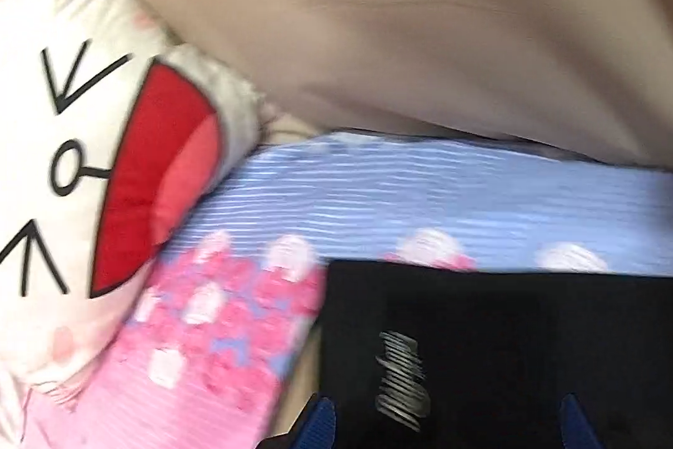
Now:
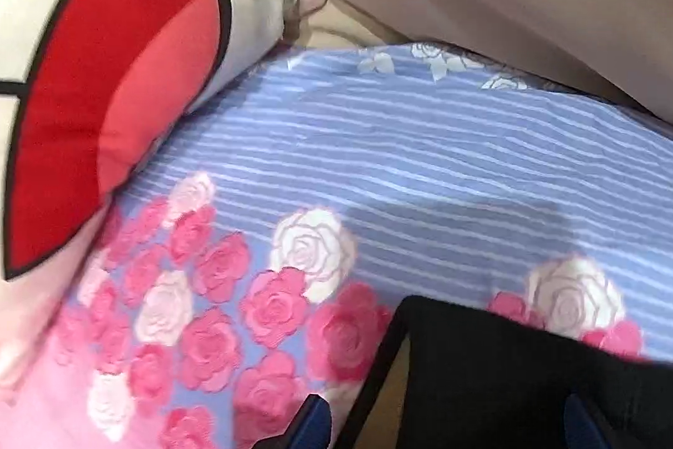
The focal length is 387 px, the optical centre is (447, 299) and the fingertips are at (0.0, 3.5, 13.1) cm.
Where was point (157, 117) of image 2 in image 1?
[187, 196]
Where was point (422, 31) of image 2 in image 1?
[340, 124]
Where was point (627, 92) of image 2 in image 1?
[461, 129]
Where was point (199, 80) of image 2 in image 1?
[209, 172]
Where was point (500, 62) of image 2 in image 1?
[389, 132]
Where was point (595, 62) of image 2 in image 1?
[434, 118]
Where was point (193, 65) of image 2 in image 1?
[205, 163]
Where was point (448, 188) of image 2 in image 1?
[363, 210]
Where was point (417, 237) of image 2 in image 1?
[347, 239]
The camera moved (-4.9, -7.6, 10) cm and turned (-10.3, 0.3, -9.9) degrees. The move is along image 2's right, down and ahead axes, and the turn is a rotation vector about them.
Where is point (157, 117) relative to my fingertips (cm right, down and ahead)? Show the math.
Match in image 1: (187, 196)
Lens distortion: too large to triangulate
Estimated depth ≈ 15.0 cm
Right of the camera ≈ -16.0 cm
Down from the camera ≈ -10.0 cm
Offset = (right, down, depth) − fingertips = (-16.0, -10.0, 15.0) − (0.0, 3.5, 13.1) = (-16.0, -13.5, 1.9) cm
Would the fingertips close on that exact spot? no
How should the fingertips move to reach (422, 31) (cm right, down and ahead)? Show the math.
Match in image 1: (340, 124)
Lens distortion: too large to triangulate
Estimated depth ≈ 17.6 cm
Right of the camera ≈ -1.4 cm
Down from the camera ≈ -14.8 cm
Offset = (right, down, depth) − fingertips = (-1.4, -14.8, 17.6) − (0.0, 3.5, 13.1) = (-1.4, -18.3, 4.5) cm
Would the fingertips close on that exact spot? no
